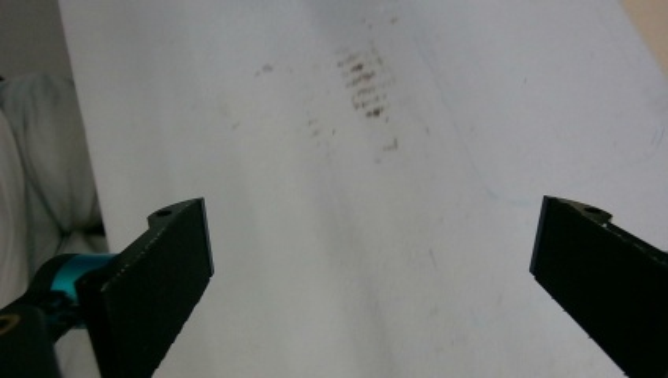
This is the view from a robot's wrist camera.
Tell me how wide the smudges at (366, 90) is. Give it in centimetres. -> Just about 4.1 centimetres.
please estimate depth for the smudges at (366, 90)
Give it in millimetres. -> About 300 millimetres from the camera.
